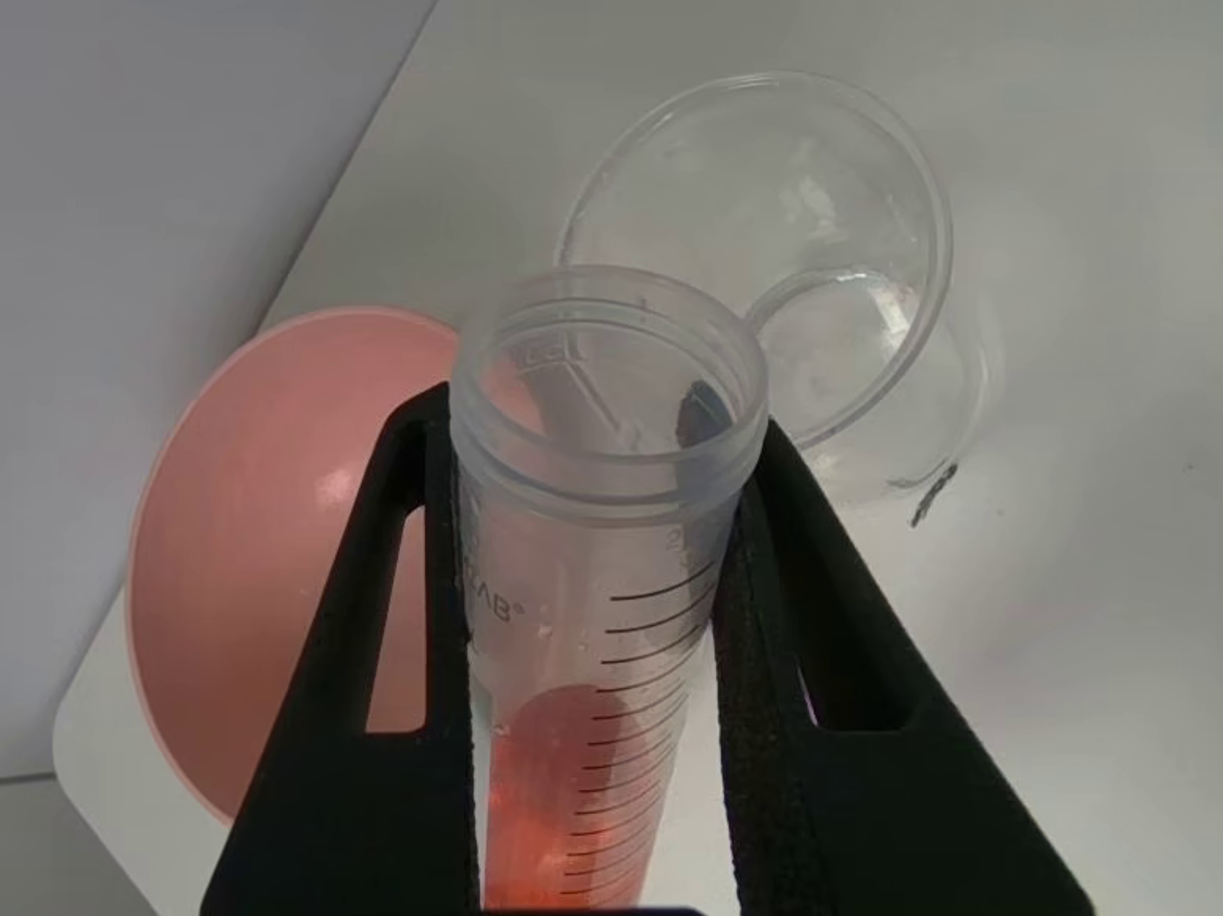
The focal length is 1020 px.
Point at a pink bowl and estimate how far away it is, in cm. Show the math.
Pixel: (260, 465)
Edges: (153, 728), (354, 309)
Apparent span = √((354 - 153)² + (728 - 309)²) = 465 px
True span ≈ 13.7 cm
Distance from the camera = focal length × true span / apparent span = 1020 × 13.7 / 465 = 30.1 cm
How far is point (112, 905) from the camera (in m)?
0.532
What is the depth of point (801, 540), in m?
0.101
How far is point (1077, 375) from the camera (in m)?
0.264
